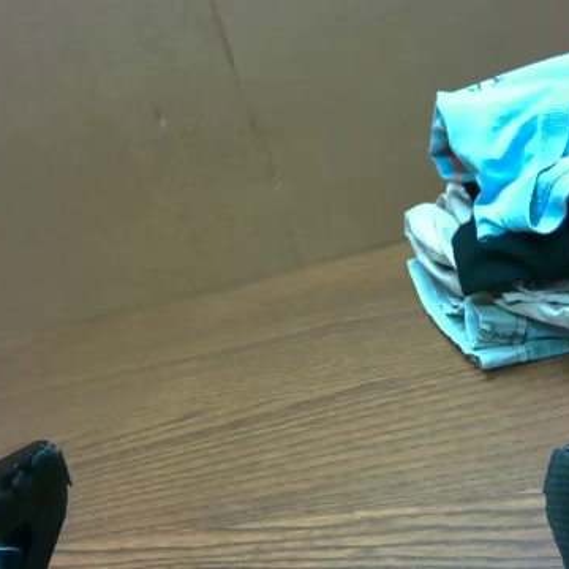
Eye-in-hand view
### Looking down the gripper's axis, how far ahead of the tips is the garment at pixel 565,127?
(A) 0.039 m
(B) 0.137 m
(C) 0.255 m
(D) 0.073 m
C

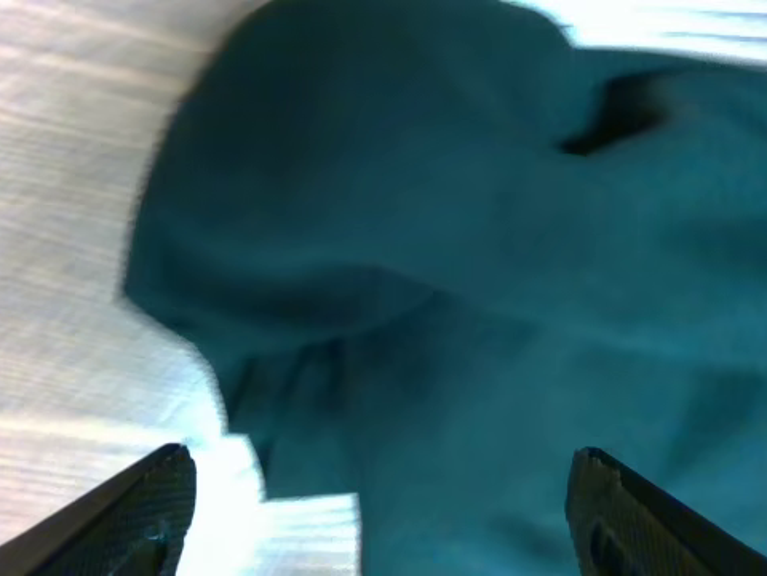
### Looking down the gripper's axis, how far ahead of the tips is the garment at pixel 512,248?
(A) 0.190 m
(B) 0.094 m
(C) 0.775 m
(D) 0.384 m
B

